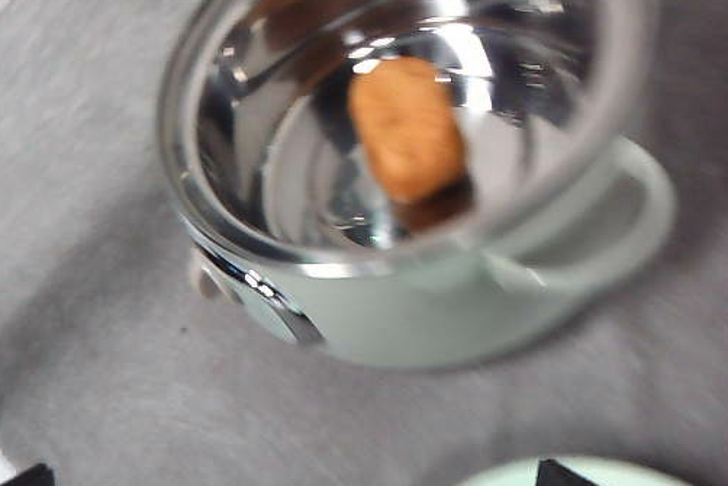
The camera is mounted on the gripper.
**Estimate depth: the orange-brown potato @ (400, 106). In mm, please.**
About 338 mm.

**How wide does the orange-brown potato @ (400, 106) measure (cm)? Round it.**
About 5 cm.

